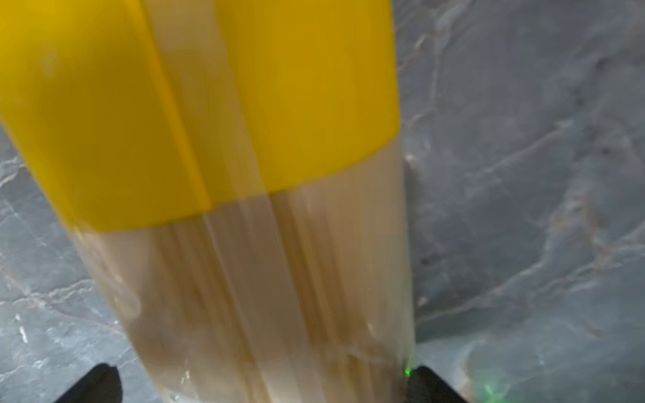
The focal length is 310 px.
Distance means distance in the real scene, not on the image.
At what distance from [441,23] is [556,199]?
2.12 inches

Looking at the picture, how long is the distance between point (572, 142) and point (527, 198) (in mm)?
15

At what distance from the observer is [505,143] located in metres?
0.087

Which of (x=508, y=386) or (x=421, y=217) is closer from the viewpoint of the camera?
(x=421, y=217)

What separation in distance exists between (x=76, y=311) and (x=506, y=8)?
5.75 inches

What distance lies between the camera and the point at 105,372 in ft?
0.243

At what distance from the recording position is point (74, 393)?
0.064m

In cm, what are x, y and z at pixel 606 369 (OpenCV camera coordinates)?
(9.2, 5.2, 12.5)

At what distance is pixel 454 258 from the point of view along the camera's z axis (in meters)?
0.101

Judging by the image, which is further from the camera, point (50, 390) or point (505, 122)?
point (50, 390)

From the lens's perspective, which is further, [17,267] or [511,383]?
[511,383]

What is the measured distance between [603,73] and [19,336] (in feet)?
0.622

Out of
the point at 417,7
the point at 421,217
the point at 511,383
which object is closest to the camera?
the point at 417,7

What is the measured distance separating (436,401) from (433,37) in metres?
0.083

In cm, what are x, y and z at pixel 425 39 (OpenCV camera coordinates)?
(2.2, -3.3, 7.5)

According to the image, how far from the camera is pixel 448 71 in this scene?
0.078m

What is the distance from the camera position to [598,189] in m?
0.095

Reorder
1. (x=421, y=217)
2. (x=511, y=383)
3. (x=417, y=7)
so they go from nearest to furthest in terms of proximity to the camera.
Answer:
(x=417, y=7), (x=421, y=217), (x=511, y=383)

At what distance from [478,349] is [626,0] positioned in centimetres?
9.5

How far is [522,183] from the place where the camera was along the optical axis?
0.092 metres

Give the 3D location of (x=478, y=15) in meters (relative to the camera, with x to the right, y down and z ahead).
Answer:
(0.032, -0.037, 0.074)

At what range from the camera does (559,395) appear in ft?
0.425

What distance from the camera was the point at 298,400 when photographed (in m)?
0.073
